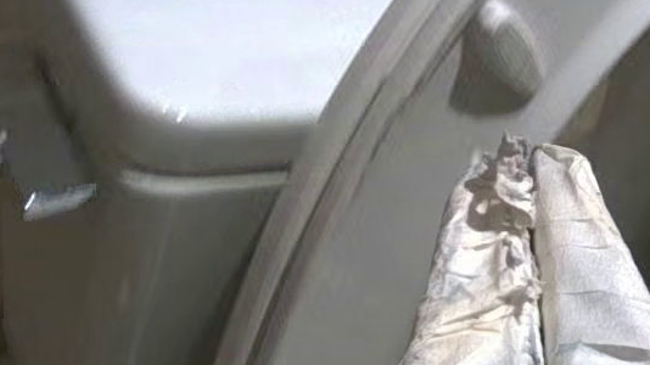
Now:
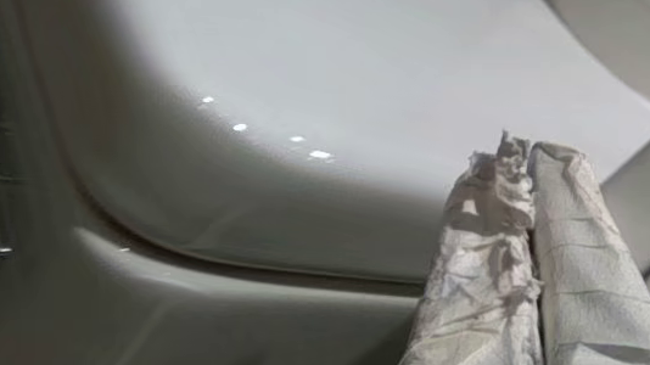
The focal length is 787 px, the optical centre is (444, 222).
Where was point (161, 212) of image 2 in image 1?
[156, 158]
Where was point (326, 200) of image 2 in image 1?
[239, 134]
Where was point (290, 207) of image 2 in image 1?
[220, 142]
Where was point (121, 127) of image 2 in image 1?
[125, 122]
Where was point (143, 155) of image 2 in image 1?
[138, 133]
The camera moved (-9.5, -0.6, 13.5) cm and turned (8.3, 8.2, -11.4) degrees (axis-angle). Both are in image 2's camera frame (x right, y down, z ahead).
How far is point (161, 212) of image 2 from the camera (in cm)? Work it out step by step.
Match in image 1: (156, 158)
Lens distortion: small
With the camera's turn undone = (156, 158) rotated by (-8.3, -8.2, 11.4) degrees = (32, 201)
Parallax in x = 32 - 161 = -129 px
Pixels from centre = 32 - 444 = -412 px
Depth = (focal length · move right - pixels from centre · move ahead) / parallax = (787 · (-9.5) - (-412) · 13.5) / (-129) = (-7476.5 - (-5562)) / (-129) = -1914.5 / (-129) = 14.8 cm
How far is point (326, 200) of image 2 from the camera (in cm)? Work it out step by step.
Match in image 1: (239, 134)
Lens distortion: small
With the camera's turn undone = (239, 134) rotated by (-8.3, -8.2, 11.4) degrees = (128, 195)
Parallax in x = 128 - 326 = -198 px
Pixels from centre = 128 - 444 = -316 px
Depth = (focal length · move right - pixels from centre · move ahead) / parallax = (787 · (-9.5) - (-316) · 13.5) / (-198) = (-7476.5 - (-4266)) / (-198) = -3210.5 / (-198) = 16.2 cm
